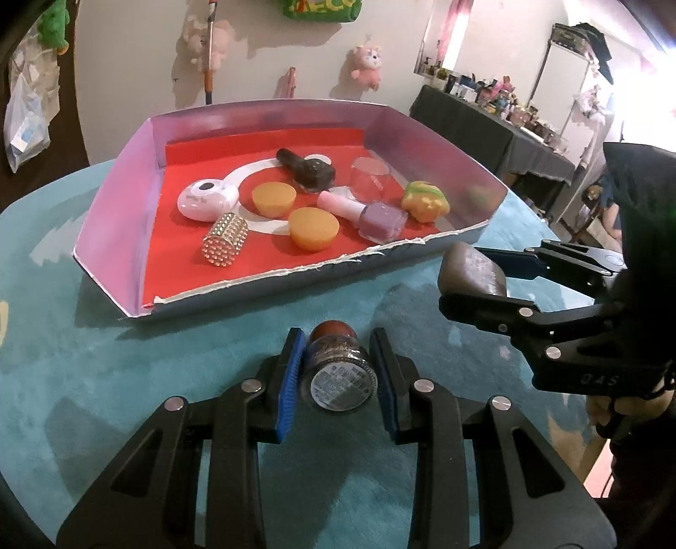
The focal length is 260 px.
Quick one: depth of the black bottle seen at <310, 170>? 236 millimeters.
how far behind the red-floored tray seen at <262, 278>, depth-wise, is the white case seen at <207, 198>? 58 millimeters.
What's the range from the camera to the yellow-green toy seen at <424, 200>? 214 millimeters.
Depth reading at the cluttered dark table seen at <485, 123>? 911 millimeters.
What's the as-the-crow-flies distance from the yellow-green toy seen at <424, 200> to the studded cylinder seen at <223, 238>? 166 millimeters.
What distance is there between the cluttered dark table seen at <485, 123> and the red-floored tray seen at <262, 278>? 1264 millimeters.
please estimate depth for the spot at pixel <542, 363> 72 millimeters.
Distance from camera to the spot at pixel <498, 82> minus distance to the spot at pixel <178, 365>: what is it? 1023 millimeters.
